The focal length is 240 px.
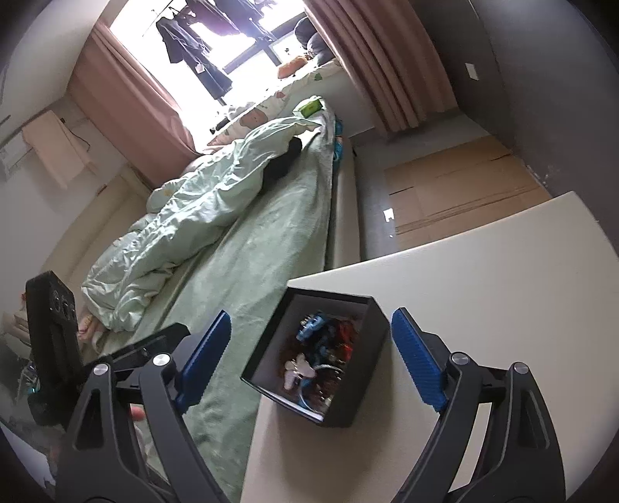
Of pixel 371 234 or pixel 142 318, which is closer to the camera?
pixel 142 318

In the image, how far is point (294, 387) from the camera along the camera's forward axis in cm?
21.1

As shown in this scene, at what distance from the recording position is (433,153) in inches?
43.66

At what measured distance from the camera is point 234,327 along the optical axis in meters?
0.36

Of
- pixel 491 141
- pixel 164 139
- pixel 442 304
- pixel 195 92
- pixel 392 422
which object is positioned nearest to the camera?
pixel 392 422

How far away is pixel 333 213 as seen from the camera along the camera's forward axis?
737mm

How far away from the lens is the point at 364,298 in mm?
199

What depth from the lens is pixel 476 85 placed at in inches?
30.35

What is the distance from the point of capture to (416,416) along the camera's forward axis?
6.10 inches

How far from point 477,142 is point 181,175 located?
207.2 centimetres

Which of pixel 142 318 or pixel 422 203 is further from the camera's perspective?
pixel 422 203

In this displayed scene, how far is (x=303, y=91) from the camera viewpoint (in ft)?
4.48

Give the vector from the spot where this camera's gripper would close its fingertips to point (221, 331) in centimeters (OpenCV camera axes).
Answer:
(-4.2, 0.1, -3.1)

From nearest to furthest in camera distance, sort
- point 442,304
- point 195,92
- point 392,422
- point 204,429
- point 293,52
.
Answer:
point 392,422 < point 442,304 < point 204,429 < point 293,52 < point 195,92

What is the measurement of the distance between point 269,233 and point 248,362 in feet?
1.09

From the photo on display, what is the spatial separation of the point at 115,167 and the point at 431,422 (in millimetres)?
2898

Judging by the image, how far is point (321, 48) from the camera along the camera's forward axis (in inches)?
45.69

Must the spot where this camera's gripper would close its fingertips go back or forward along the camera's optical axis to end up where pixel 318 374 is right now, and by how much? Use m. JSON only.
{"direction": "forward", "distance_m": 0.074}

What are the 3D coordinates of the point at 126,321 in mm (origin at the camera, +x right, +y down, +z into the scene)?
(-675, 268, 653)

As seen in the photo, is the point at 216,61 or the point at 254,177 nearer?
the point at 254,177

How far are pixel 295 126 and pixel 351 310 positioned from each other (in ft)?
2.19

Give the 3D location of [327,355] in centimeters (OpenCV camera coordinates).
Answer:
(1.7, 10.2, 21.1)

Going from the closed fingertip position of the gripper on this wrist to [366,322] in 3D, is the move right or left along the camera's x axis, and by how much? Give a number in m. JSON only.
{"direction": "right", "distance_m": 0.045}

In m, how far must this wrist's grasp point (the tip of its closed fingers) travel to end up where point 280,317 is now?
0.13

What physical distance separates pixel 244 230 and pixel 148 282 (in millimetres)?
485

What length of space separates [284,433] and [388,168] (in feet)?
4.36

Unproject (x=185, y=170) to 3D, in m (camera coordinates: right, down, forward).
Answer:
(-0.964, -0.603, 1.593)
